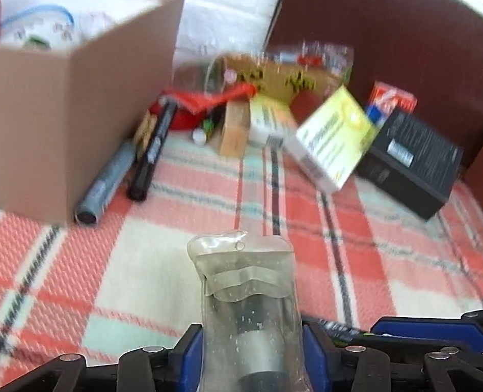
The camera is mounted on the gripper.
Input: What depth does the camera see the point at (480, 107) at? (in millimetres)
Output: It's about 465 millimetres away.
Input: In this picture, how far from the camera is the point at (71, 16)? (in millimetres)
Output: It's 351 millimetres away.
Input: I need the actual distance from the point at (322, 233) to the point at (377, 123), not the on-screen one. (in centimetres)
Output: My estimate is 24.0 centimetres.
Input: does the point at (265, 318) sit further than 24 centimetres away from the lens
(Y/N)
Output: N
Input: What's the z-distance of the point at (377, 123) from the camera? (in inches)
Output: 18.8 inches, roughly.
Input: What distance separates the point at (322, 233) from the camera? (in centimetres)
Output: Its depth is about 30.7 centimetres.
